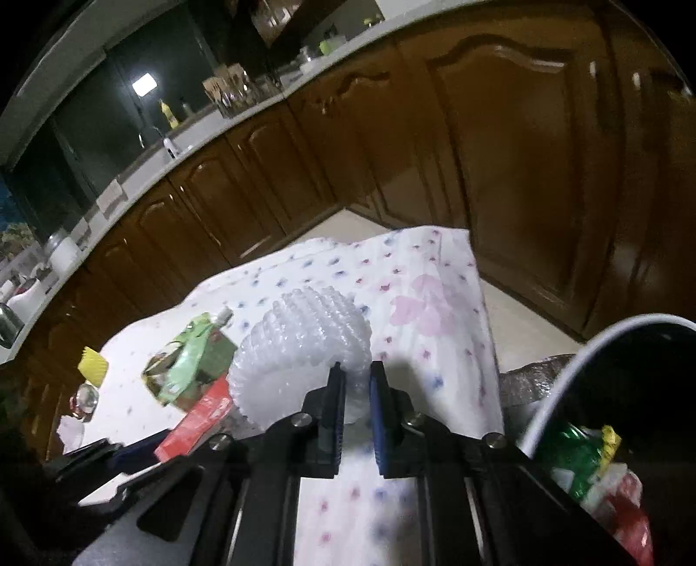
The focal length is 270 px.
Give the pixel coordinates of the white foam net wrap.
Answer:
(305, 348)

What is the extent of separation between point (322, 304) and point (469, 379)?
105 mm

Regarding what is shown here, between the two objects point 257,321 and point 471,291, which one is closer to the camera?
point 471,291

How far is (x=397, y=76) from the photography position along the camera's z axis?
0.465 metres

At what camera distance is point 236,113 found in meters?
1.240

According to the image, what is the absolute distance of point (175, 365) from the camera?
0.205 metres

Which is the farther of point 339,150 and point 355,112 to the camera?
point 339,150

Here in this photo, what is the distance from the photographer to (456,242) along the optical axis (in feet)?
0.873

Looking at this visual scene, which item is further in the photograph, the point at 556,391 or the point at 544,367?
the point at 544,367

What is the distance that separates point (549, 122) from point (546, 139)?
33 millimetres

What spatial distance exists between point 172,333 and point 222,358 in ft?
0.657

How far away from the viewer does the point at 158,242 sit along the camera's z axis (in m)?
1.092

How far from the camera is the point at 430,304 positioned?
0.200 m

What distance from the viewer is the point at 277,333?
0.115 meters

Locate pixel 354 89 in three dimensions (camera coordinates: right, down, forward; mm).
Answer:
(1, -633, 628)

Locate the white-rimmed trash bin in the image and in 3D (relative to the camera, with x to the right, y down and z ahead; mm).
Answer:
(566,383), at (105, 42, 96)

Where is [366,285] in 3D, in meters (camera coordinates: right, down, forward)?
(0.012, -0.012, 0.237)

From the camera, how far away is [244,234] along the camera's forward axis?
1.313 metres

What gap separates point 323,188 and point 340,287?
130.5 centimetres
